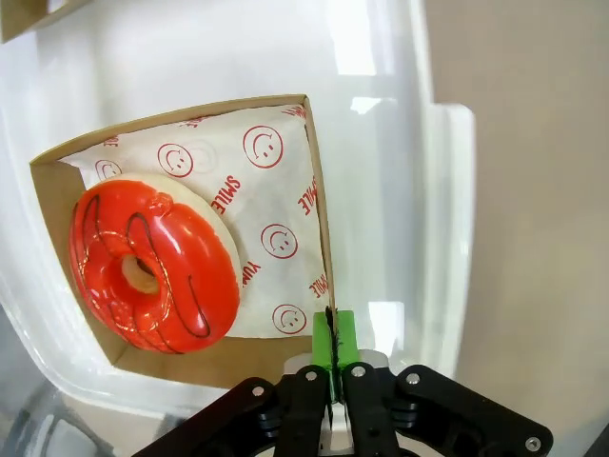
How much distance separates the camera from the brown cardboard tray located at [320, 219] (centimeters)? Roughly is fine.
14 cm
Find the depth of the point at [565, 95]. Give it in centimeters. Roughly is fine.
13 cm
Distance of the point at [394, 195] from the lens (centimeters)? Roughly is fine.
15 cm
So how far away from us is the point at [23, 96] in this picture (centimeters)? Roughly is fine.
14 cm
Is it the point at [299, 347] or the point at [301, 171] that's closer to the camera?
The point at [301, 171]
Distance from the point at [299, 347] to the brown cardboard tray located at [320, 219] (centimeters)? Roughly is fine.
8 cm
